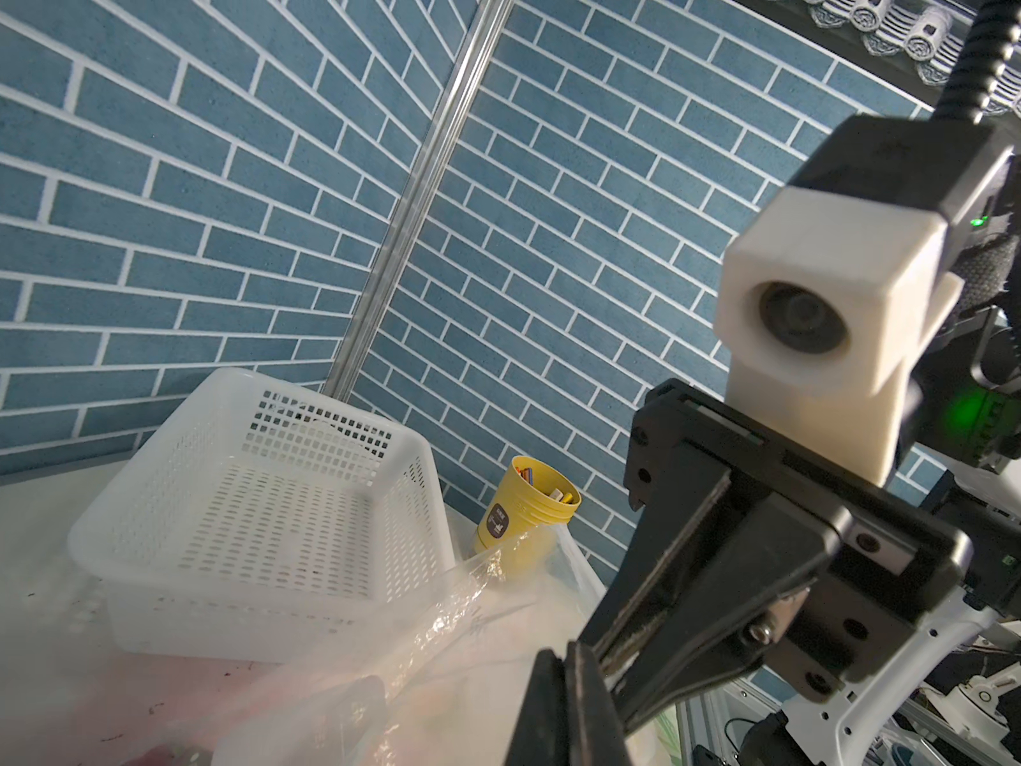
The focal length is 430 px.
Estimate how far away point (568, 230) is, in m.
0.69
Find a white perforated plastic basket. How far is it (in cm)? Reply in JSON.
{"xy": [268, 522], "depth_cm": 48.3}
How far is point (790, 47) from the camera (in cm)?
60.0
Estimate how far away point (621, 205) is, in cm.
66.6
